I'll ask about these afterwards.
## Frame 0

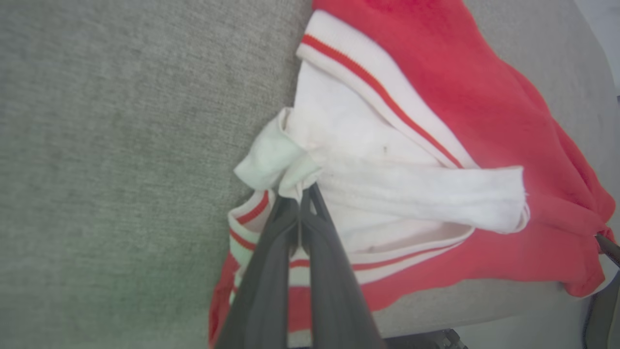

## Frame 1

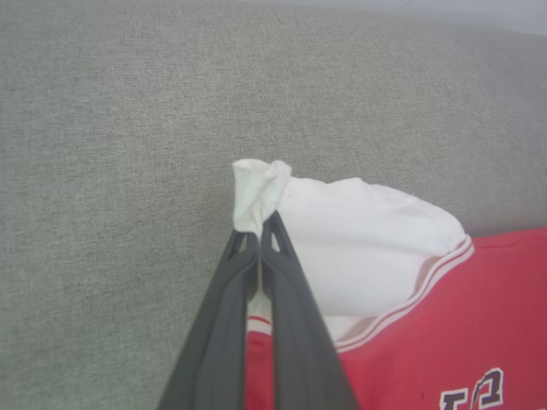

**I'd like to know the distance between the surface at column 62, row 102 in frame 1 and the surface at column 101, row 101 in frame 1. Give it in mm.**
Around 23mm.

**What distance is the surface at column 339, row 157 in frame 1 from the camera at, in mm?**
Around 213mm.

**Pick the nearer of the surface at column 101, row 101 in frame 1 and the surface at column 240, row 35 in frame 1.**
The surface at column 101, row 101 in frame 1.

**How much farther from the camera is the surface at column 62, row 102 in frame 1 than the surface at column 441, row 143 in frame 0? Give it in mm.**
46mm.

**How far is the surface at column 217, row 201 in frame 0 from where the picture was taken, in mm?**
Around 97mm.

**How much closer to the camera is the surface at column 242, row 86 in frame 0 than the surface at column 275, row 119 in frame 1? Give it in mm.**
114mm.

